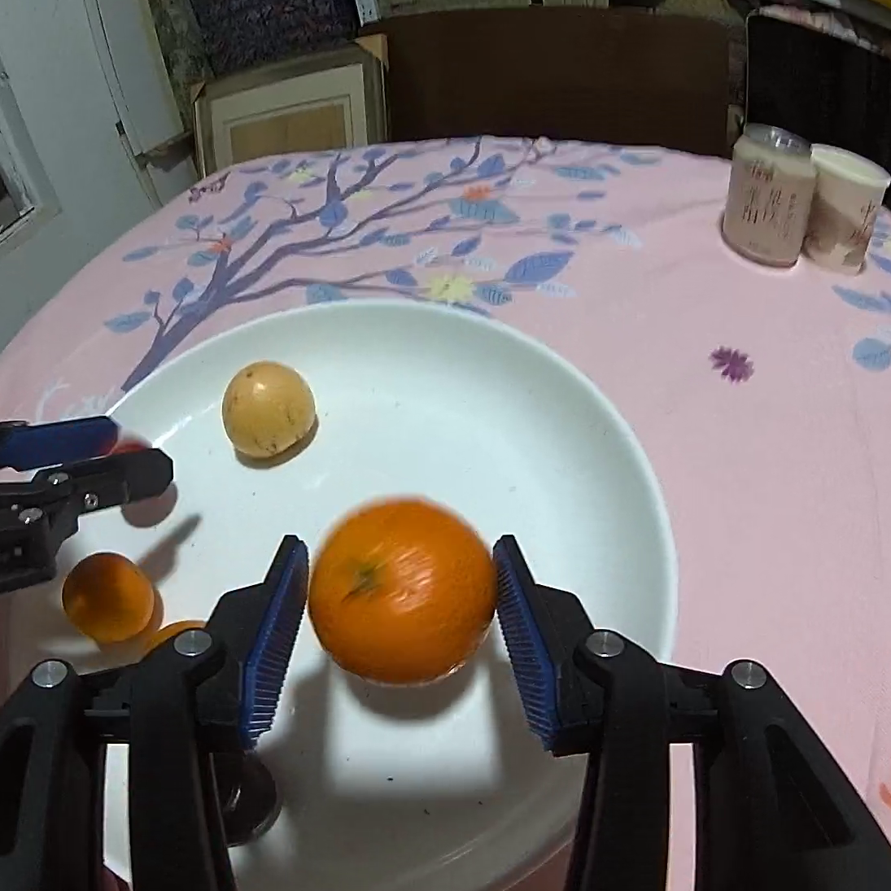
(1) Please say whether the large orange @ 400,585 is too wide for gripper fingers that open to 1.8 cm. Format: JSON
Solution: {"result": true}
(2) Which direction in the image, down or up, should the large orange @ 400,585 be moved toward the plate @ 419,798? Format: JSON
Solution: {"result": "down"}
